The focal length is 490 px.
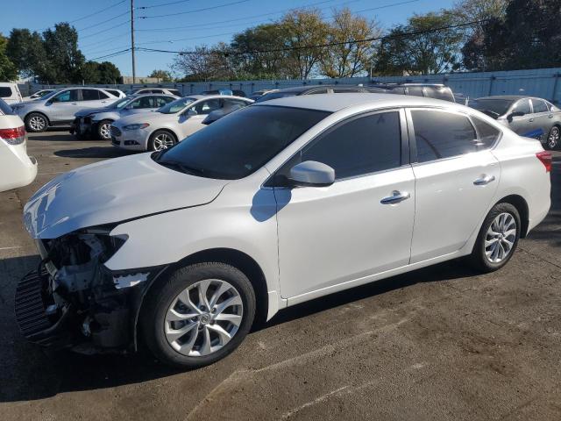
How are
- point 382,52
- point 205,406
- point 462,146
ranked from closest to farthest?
point 205,406, point 462,146, point 382,52

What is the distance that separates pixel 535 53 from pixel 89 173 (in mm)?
37870

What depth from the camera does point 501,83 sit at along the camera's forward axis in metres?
20.4

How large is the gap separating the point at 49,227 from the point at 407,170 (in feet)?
8.35

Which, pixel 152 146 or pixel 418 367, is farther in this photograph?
pixel 152 146

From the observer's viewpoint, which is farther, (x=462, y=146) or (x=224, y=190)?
(x=462, y=146)

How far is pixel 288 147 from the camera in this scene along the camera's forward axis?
335 cm

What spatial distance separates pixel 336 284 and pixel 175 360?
1.26m

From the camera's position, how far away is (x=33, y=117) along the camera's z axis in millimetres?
17672

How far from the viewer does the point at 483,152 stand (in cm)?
429

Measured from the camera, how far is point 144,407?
2.72 m

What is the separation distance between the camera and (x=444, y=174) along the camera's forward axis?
3.94 metres

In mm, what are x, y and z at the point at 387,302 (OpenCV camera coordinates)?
(898, 766, 4059)

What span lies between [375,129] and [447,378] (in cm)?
184

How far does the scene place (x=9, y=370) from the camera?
300 centimetres

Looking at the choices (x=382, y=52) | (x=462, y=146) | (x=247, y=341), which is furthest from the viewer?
(x=382, y=52)

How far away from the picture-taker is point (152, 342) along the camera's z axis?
2.85 meters

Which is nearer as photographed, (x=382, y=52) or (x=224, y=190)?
(x=224, y=190)

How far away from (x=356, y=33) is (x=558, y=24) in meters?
31.6

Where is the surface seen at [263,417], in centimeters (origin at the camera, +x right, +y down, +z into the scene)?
(-9, 114, 266)

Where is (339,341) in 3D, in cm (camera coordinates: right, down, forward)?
(42, 93, 343)

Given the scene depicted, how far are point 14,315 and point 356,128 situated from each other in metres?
2.95

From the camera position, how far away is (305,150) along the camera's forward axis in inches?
133
